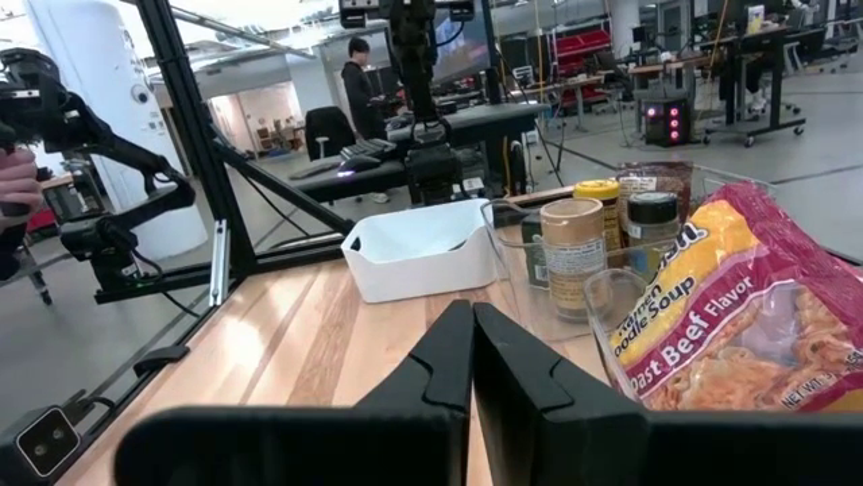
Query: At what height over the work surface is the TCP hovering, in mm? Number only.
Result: 204
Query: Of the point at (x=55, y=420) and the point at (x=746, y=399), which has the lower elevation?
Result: point at (x=55, y=420)
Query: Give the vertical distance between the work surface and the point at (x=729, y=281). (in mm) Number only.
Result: 157
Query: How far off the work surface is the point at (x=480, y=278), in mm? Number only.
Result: 17
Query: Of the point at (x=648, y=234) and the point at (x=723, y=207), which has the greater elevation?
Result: point at (x=723, y=207)
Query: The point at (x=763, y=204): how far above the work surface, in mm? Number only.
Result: 179
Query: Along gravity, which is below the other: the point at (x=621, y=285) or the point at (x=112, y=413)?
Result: point at (x=112, y=413)
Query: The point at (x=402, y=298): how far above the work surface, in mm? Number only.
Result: 0
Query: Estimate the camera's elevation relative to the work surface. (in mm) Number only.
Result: 262
